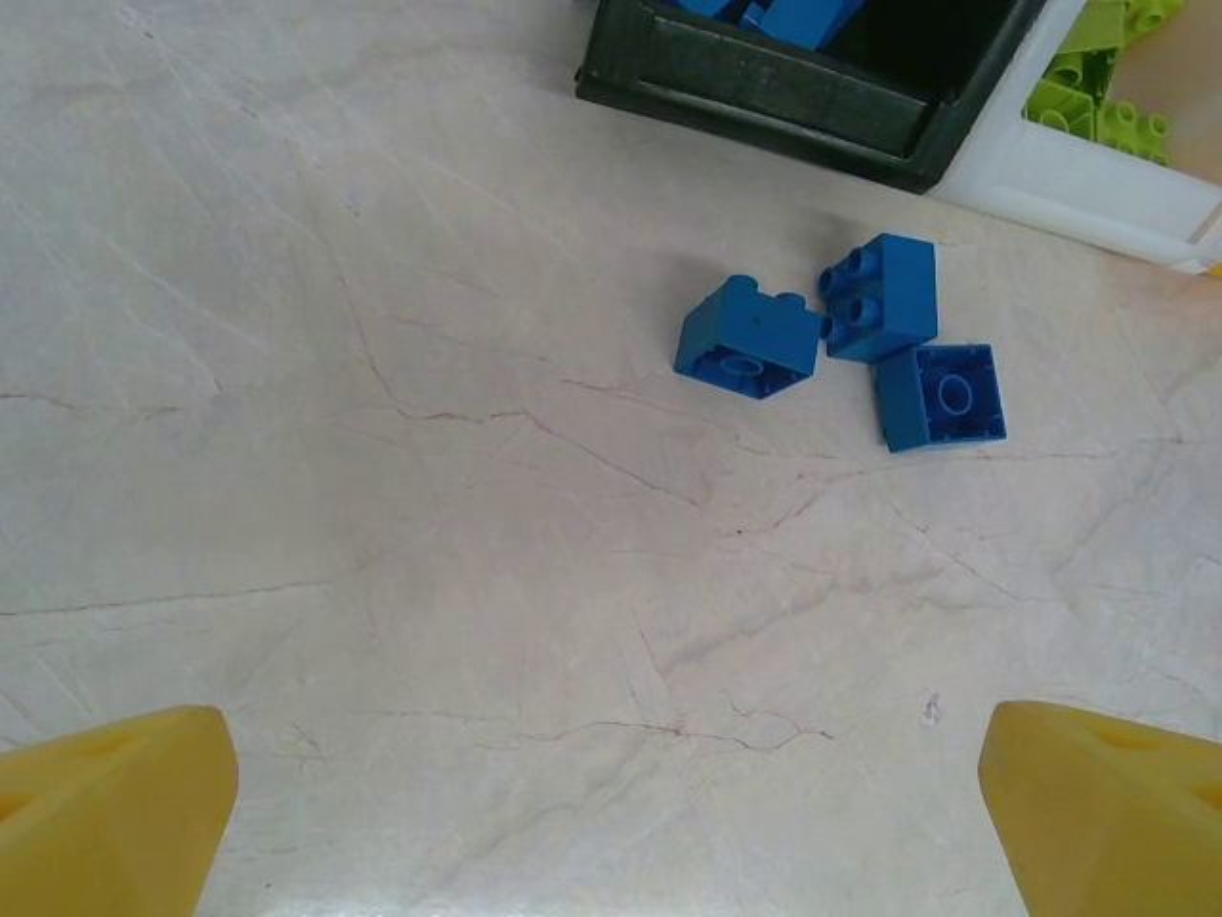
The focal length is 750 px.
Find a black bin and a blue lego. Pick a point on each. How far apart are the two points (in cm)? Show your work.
Black bin: at (881, 106), depth ≈ 22.2 cm
Blue lego: at (940, 396), depth ≈ 23.6 cm
Difference in the image plane ≈ 8.9 cm
Depth difference = 23.6 - 22.2 = 1.4 cm
Distance = sqrt(difference in the image plane^2 + depth difference^2) = sqrt(8.9^2 + 1.4^2) = 9.0 cm
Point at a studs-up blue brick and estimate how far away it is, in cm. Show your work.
Pixel: (749, 342)
Opposite edges: (688, 316), (815, 359)
Size in the image = sqrt((815 - 688)^2 + (359 - 316)^2) = 134 px
Actual size ≈ 4.0 cm
Depth = focal length * actual size / size in the image = 750 * 4.0 / 134 = 22.4 cm
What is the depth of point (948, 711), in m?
0.245
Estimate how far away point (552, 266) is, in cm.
22.9
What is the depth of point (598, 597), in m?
0.218
